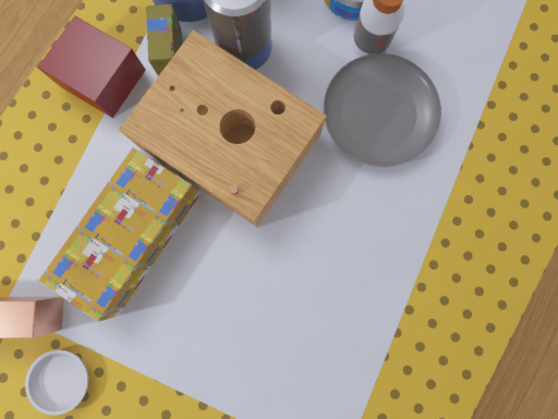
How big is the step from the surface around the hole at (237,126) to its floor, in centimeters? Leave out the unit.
4.5

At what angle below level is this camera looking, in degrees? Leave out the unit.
82

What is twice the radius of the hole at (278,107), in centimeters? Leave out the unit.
1.6

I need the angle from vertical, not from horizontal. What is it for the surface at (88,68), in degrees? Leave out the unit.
90

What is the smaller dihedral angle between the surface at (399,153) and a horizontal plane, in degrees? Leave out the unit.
22

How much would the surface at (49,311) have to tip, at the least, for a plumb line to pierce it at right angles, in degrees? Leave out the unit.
90

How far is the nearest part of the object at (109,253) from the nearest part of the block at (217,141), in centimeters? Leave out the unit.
0.4

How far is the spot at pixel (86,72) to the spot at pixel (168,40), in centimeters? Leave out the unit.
9.4

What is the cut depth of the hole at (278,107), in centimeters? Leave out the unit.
2.6

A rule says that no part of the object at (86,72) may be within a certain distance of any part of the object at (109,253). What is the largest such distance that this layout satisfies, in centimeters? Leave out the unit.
6.7

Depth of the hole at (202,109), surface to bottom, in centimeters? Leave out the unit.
0.9

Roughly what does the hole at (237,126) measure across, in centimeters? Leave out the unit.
3.7

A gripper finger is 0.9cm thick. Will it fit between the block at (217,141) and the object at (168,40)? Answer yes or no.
no

